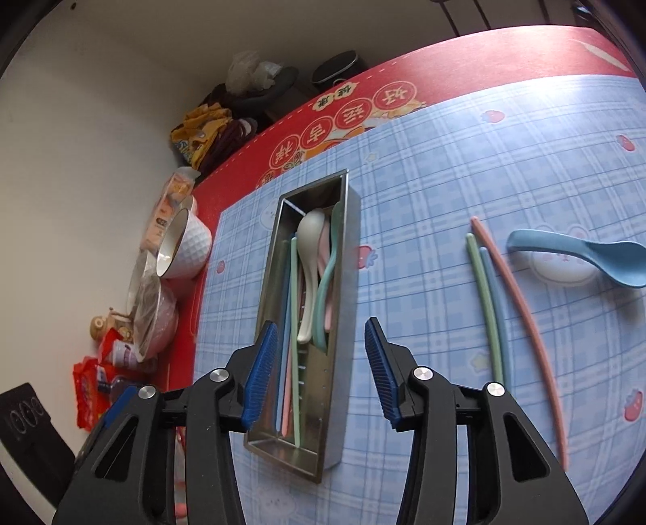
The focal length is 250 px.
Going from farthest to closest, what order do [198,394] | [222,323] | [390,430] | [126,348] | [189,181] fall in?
1. [189,181]
2. [126,348]
3. [222,323]
4. [390,430]
5. [198,394]

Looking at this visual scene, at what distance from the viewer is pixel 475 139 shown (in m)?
0.194

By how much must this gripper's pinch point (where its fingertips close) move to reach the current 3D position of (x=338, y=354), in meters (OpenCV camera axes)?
(0.014, 0.028, 0.051)

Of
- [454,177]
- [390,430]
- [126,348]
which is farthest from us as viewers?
[126,348]

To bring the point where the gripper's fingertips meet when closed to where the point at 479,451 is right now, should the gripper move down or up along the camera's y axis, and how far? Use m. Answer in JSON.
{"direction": "down", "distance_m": 0.020}

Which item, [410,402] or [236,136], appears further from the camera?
[236,136]

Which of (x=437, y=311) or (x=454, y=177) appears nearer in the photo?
(x=437, y=311)

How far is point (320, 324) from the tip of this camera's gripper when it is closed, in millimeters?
90

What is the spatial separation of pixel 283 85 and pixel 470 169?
0.896 metres

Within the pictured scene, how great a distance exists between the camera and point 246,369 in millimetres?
84

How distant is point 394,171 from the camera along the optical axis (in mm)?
247

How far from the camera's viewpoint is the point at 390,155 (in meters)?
0.259

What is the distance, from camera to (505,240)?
0.156 metres

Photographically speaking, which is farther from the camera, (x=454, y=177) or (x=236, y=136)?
(x=236, y=136)

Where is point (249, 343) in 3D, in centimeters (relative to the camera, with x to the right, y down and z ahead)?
(-8.7, 9.4, 29.6)

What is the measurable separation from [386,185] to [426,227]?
7.1 centimetres

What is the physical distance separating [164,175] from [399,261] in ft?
3.059

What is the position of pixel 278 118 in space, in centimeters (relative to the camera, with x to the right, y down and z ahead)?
(-17.4, -65.0, 93.1)

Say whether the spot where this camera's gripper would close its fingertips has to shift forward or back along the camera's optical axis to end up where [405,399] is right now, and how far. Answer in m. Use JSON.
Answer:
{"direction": "back", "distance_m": 0.061}

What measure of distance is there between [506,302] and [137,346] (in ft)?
2.042

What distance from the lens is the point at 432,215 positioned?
0.205 metres

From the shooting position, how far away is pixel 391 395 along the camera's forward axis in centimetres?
7.0

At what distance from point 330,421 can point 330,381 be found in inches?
1.30

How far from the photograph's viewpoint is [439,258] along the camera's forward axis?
18.9cm

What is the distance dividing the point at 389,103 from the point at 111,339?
73.1cm

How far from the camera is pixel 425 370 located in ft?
0.244

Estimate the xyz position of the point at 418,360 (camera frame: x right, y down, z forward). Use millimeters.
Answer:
(77, 71, 172)
